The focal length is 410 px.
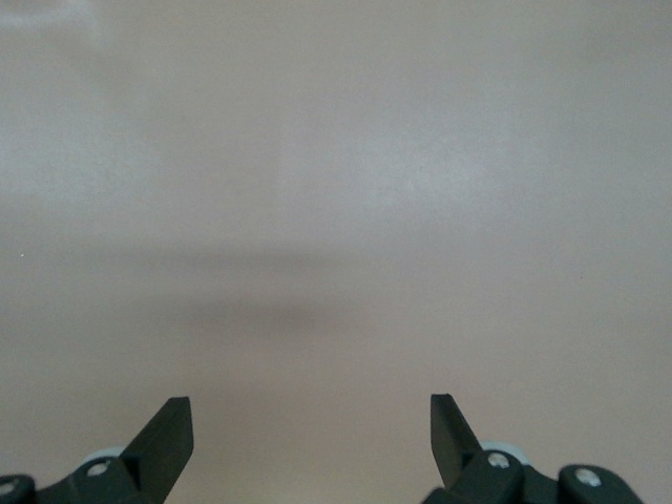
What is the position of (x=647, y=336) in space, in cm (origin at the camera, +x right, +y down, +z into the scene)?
(47.4, 12.7, 61.8)

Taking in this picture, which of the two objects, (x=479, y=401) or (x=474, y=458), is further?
(x=479, y=401)

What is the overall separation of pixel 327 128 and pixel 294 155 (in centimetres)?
6.3

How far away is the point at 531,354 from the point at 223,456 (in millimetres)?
528

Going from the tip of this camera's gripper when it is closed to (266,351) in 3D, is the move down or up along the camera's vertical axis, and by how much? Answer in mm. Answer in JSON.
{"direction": "down", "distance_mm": 96}

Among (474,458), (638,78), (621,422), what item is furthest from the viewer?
(621,422)

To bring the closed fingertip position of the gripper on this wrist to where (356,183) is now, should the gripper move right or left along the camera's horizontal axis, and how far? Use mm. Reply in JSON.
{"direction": "right", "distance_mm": 38}

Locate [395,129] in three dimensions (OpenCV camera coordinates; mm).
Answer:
(84, -183, 600)

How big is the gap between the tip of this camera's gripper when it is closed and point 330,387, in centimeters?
51.1

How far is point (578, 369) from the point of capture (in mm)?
629

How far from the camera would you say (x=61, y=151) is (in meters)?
0.627

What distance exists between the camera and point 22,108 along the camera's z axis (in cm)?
62.2

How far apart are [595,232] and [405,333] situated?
32.2cm

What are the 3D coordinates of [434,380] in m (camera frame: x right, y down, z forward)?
(0.151, 0.201, 0.642)

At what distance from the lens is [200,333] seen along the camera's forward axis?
651 millimetres

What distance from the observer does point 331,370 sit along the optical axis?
2.126 ft

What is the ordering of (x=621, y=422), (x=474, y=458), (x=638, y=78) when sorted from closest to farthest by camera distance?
(x=474, y=458), (x=638, y=78), (x=621, y=422)

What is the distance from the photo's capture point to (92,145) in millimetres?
624

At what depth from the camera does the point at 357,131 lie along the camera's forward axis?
603 mm

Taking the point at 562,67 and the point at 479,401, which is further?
the point at 479,401

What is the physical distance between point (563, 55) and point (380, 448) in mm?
659

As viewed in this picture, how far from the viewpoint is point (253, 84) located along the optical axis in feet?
1.973

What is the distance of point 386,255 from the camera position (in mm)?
623

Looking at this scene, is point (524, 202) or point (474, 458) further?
point (524, 202)

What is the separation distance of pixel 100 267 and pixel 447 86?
605mm

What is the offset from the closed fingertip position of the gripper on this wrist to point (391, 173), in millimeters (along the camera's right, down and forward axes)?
(89, -179, 444)

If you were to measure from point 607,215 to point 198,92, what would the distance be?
63.7 centimetres
